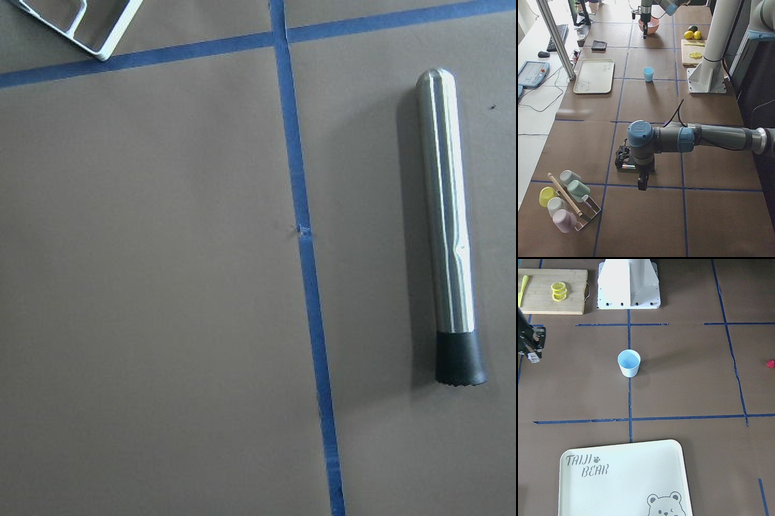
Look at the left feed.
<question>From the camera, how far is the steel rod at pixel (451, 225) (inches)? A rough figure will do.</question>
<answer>13</answer>
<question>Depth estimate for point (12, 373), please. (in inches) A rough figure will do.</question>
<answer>14</answer>
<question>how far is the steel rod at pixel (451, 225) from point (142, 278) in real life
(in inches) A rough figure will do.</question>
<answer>8</answer>
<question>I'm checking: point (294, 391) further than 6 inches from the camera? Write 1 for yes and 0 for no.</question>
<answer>1</answer>
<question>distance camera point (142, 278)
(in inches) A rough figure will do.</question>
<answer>14</answer>
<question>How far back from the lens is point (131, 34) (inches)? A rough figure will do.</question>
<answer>14</answer>
